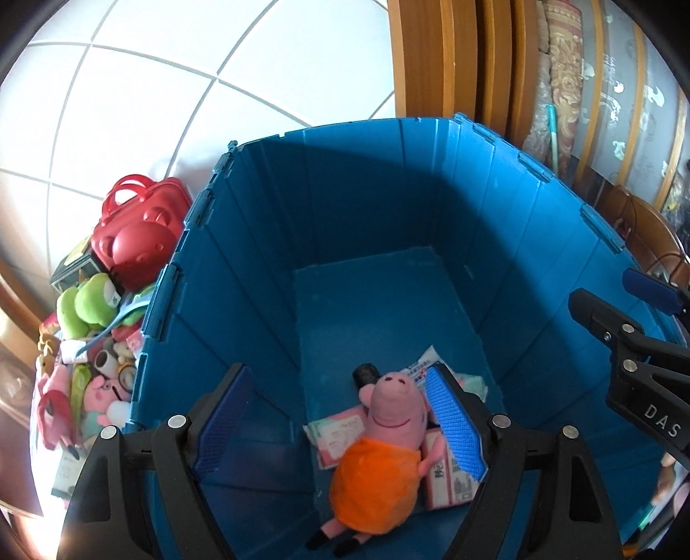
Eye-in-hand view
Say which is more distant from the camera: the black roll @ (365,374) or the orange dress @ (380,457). The black roll
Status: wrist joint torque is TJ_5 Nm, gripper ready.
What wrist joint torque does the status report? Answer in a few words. TJ_5 Nm
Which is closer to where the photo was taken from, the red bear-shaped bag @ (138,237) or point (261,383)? Point (261,383)
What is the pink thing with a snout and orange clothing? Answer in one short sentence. It is a plush pig toy.
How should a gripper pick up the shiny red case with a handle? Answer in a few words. Lift it by its top handle.
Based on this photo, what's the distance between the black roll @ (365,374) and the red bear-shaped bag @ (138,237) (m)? ~0.576 meters
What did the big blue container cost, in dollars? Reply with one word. Unknown
